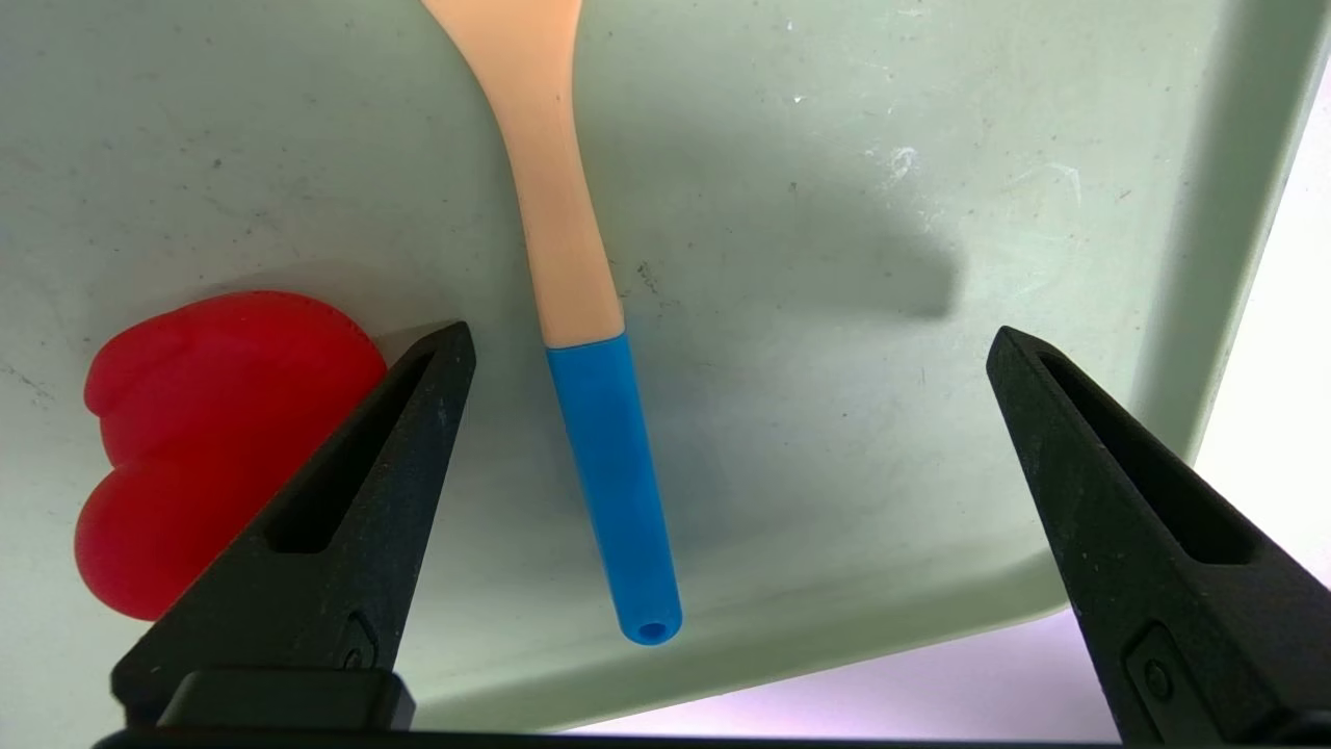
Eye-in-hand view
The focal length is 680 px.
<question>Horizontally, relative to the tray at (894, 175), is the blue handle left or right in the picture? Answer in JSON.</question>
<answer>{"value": "left"}</answer>
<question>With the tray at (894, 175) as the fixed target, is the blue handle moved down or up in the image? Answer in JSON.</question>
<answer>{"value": "up"}</answer>
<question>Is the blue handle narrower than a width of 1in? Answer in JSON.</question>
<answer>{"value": true}</answer>
